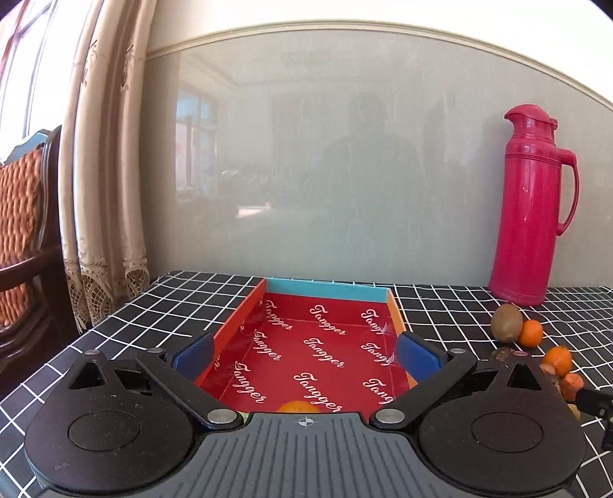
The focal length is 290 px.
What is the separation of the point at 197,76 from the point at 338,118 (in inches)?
13.24

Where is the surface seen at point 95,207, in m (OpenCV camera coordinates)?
(-0.438, -0.119, 0.467)

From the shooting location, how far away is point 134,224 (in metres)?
0.54

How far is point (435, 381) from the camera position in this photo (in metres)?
0.07

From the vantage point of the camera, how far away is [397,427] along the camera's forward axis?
5.6 cm

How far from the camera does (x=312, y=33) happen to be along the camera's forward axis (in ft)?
1.48

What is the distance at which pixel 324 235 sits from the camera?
1.857 feet

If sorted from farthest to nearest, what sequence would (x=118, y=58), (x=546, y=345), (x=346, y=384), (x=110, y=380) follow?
1. (x=118, y=58)
2. (x=546, y=345)
3. (x=346, y=384)
4. (x=110, y=380)

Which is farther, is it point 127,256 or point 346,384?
point 127,256

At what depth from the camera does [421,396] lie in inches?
2.64

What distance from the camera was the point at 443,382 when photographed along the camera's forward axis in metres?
0.07

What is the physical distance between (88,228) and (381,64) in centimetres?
68.0

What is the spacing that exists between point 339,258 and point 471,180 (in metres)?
0.32

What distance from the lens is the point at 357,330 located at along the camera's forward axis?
1.188 ft

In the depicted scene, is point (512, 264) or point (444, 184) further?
point (444, 184)

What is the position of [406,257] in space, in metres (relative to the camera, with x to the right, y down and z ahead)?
(0.201, -0.014, 0.555)

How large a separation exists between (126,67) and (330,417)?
71.2cm
